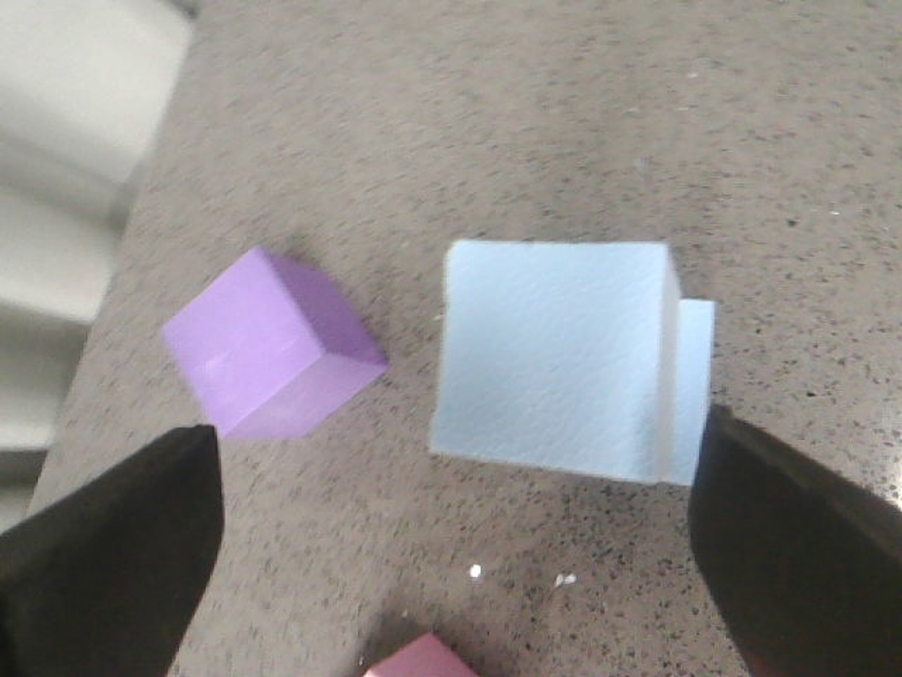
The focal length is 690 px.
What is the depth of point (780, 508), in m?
0.081
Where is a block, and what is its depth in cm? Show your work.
Pixel: (561, 346)
Endpoints: (563, 469), (584, 244)
Size in the image = √((584 − 563)² + (469 − 244)²) = 226 px
Real size ≈ 5.7 cm
Distance = focal length × real size ÷ size in the image = 690 × 5.7 ÷ 226 = 17.4 cm
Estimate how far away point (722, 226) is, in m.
0.286
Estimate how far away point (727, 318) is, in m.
0.279
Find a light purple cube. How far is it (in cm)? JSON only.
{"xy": [271, 346], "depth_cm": 28.0}
